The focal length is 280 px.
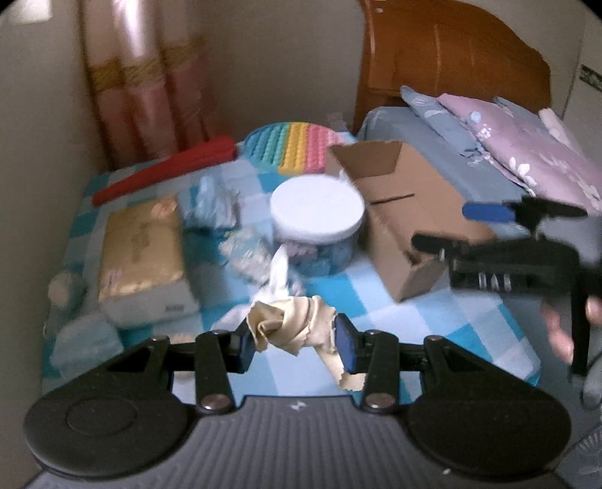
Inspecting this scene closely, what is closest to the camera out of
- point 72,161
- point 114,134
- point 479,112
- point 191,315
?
point 191,315

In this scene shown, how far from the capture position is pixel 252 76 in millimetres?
970

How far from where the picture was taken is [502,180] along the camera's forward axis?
2.310 feet

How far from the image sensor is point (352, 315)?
10.84 inches

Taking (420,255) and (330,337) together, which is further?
(420,255)

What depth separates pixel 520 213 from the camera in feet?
0.63

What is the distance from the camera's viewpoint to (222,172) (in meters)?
0.44

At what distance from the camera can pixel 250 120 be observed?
1.12 metres

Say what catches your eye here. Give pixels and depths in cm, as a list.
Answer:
- crumpled beige cloth [294, 325]: 13.4 cm
- blue checked cloth [380, 301]: 28.7 cm

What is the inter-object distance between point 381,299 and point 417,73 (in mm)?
1133

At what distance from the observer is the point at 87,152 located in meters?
0.42

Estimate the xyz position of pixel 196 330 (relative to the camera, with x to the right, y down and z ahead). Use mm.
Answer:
(-100, 77, 256)

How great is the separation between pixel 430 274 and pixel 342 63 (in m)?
1.13

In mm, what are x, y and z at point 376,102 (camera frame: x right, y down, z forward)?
(323, -620, 1019)

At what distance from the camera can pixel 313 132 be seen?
1.741 feet

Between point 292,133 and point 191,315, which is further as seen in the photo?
point 292,133

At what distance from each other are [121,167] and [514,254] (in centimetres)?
73.9

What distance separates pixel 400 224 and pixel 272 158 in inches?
9.33
